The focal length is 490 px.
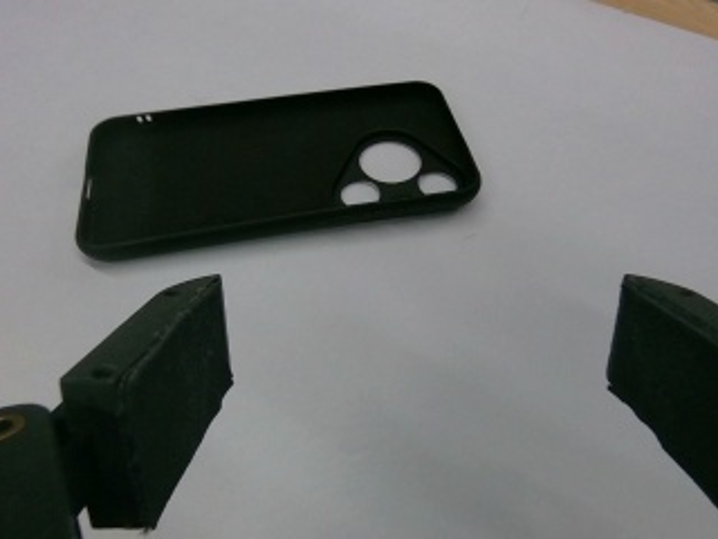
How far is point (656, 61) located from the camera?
0.277m

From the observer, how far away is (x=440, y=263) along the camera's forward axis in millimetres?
199

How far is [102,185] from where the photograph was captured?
21.7 cm

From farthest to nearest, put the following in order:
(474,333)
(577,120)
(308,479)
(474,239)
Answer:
1. (577,120)
2. (474,239)
3. (474,333)
4. (308,479)

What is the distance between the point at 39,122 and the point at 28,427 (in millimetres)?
228

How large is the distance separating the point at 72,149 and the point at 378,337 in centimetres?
16.9

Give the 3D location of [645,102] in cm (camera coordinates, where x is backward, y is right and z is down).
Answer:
(-25.7, 15.5, -9.1)

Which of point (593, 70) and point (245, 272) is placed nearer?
point (245, 272)

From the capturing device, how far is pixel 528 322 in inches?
7.29

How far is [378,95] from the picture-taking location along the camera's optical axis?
0.819 ft

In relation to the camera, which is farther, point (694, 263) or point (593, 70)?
point (593, 70)

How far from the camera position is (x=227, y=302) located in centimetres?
18.9

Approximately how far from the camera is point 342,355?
0.177 meters

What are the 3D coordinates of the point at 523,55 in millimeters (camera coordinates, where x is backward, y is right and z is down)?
(-277, 95, -124)

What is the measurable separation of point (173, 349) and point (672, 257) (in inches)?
8.14

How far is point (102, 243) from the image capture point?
19.9cm

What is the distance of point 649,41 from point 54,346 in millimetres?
349

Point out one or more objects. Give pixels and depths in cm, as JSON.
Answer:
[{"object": "case", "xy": [272, 169], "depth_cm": 22.4}]
